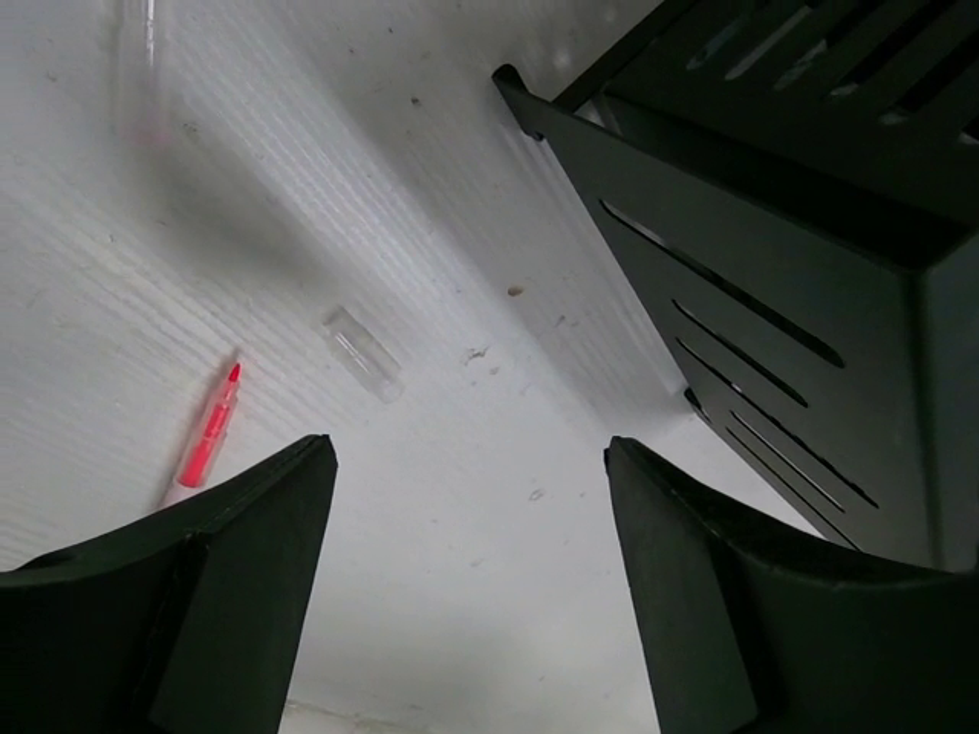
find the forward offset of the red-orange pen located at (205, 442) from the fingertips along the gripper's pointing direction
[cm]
That'd be 2.0 centimeters.
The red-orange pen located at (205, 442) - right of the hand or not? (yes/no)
no
